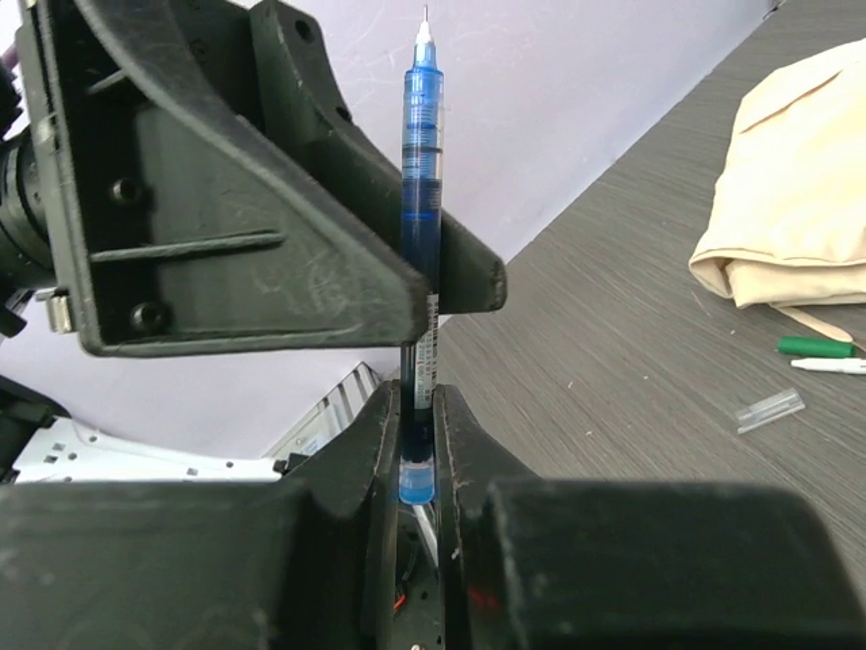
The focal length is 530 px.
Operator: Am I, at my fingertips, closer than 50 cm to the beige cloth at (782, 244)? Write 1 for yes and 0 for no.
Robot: 1
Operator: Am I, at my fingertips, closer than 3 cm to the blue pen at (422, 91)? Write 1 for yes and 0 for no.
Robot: 0
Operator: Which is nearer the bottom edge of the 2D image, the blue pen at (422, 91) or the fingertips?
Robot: the fingertips
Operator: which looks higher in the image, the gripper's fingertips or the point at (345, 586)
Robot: the gripper's fingertips
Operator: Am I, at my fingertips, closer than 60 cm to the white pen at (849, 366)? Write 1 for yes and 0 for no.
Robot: 1
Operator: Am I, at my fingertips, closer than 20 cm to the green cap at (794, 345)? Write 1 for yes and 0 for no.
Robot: 0
